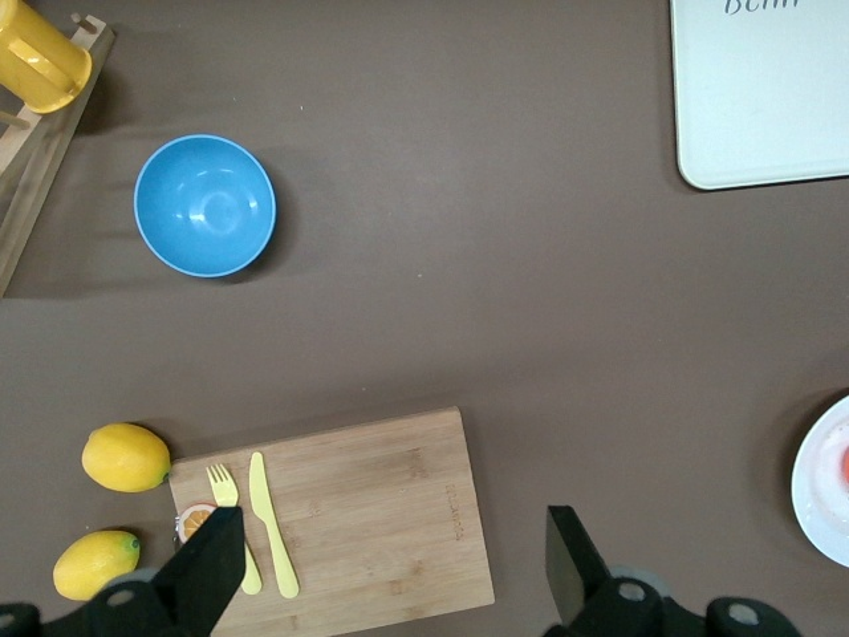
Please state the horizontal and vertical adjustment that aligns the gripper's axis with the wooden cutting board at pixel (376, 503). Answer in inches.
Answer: Go 2 inches to the left and 7 inches down.
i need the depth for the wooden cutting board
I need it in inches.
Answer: Somewhere near 22 inches.
